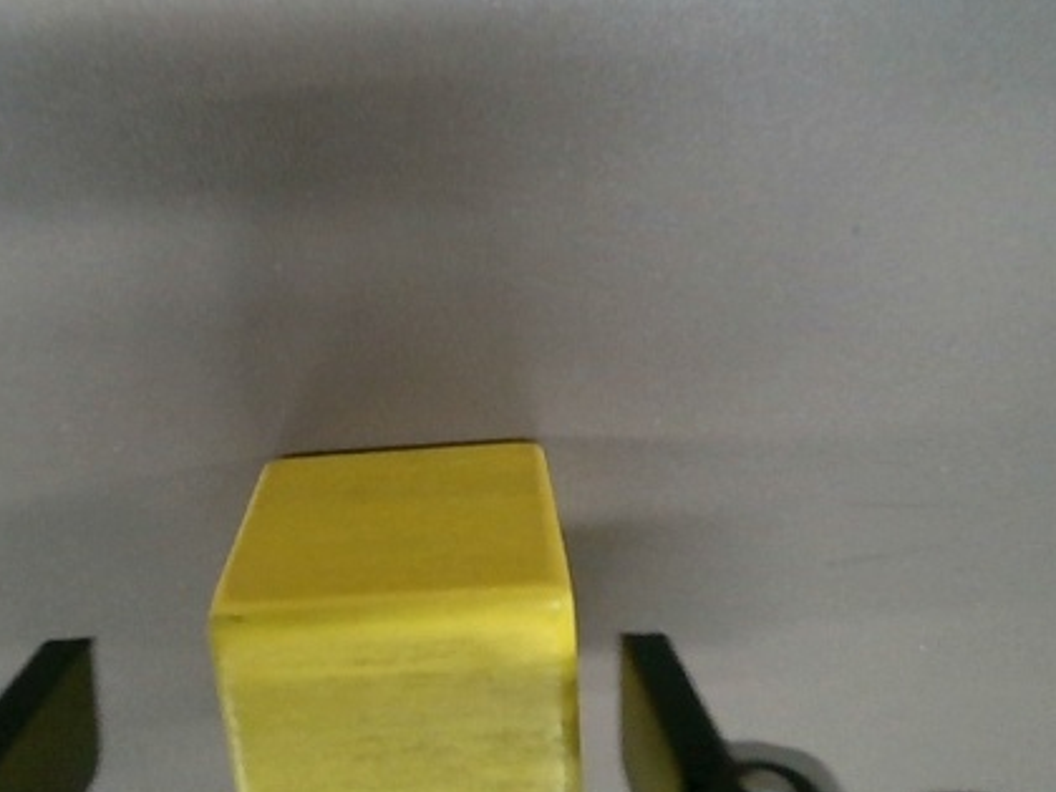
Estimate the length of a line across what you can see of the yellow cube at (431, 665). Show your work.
Physical span ~ 4.9 cm
Edges: (218, 679), (575, 656)
Span in pixels = sqrt((575 - 218)**2 + (679 - 656)**2) = 358 px
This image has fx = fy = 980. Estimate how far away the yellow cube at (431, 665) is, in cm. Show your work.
Depth = focal length * physical span / span in pixels = 980 * 4.9 / 358 = 13.4 cm
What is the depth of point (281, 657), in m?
0.132
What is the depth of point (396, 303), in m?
0.168
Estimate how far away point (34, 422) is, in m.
0.177
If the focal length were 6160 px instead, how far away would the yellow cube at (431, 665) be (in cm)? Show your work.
Depth = focal length * physical span / span in pixels = 6160 * 4.9 / 358 = 84.3 cm
